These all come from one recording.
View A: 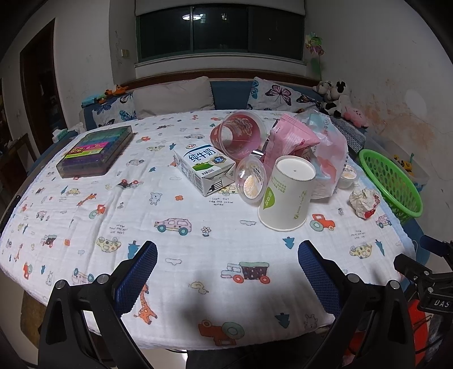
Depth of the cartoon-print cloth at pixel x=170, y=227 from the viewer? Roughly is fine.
234 millimetres.
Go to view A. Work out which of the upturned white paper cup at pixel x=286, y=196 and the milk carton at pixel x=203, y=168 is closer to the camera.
The upturned white paper cup.
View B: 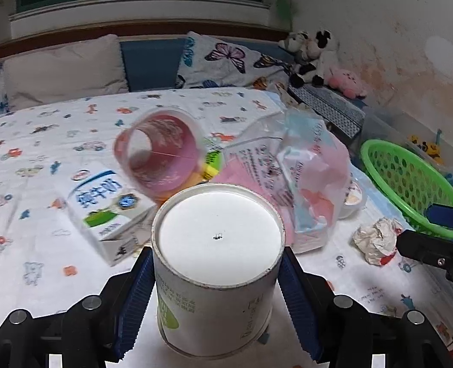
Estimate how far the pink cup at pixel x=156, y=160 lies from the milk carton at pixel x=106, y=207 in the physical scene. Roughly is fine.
121 millimetres.
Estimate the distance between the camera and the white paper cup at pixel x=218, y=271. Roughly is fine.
86 millimetres.
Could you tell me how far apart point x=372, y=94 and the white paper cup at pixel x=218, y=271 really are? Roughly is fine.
1402 millimetres.
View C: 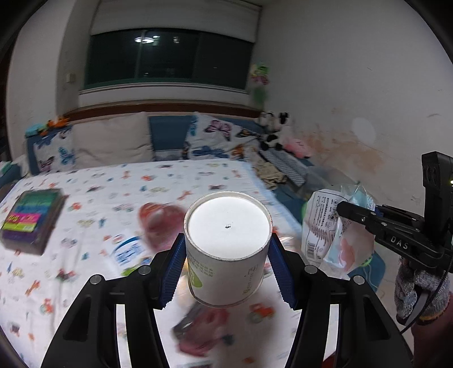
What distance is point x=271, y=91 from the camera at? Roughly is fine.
1565 millimetres.
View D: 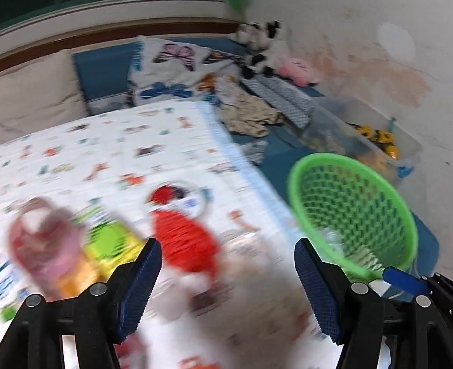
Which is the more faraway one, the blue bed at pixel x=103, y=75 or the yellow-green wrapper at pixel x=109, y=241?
The blue bed.
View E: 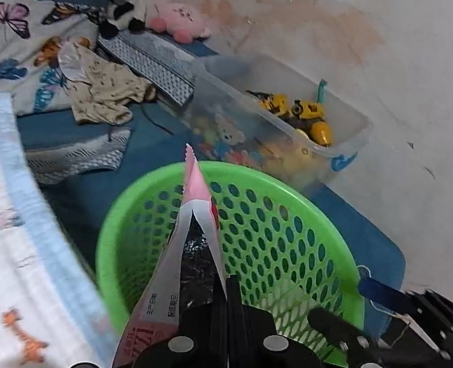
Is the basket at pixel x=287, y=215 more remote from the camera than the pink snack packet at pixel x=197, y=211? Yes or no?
Yes.
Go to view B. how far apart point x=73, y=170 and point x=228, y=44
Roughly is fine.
1145 millimetres.
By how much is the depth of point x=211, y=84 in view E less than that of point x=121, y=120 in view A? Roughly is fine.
359 millimetres.
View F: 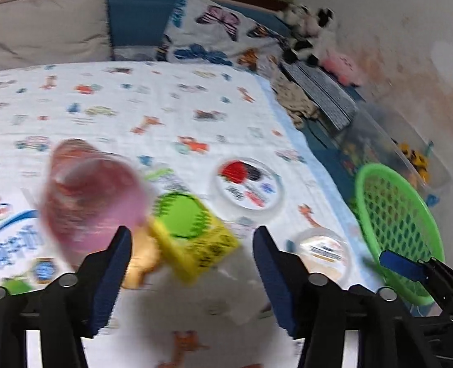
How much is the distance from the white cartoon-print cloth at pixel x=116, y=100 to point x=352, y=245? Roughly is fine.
406 millimetres.
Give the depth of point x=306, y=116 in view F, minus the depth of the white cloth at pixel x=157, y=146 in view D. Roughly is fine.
654 millimetres.
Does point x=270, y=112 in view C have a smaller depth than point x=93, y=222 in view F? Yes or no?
No.
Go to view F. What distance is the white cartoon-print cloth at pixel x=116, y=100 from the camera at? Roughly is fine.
363 millimetres.
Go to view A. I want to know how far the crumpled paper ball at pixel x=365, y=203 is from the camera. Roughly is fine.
211 millimetres.
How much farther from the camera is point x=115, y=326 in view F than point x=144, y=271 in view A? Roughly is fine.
89 millimetres.
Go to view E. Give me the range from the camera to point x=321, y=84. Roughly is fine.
790 millimetres.
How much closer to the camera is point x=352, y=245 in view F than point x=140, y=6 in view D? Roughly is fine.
1075 millimetres.
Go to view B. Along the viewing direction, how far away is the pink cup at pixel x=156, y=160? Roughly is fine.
332 millimetres.
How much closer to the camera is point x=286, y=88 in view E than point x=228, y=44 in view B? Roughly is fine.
299 millimetres.
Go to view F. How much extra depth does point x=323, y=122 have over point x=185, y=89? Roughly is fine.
649 millimetres.
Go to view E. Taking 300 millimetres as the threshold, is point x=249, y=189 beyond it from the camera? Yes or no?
Yes.
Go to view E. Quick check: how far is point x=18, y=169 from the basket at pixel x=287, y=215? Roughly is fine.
329 millimetres.
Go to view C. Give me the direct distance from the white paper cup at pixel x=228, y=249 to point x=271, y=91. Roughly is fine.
1899 millimetres.
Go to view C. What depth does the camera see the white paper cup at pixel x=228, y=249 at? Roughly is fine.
87 millimetres.
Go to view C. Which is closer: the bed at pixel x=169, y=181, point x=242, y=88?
The bed at pixel x=169, y=181.
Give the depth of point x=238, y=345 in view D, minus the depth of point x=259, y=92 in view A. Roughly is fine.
-930 millimetres.
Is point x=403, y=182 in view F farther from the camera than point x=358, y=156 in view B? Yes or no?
No.
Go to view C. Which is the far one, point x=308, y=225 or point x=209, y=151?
Point x=209, y=151.
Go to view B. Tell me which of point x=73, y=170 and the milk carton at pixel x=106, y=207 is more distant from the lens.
Point x=73, y=170.
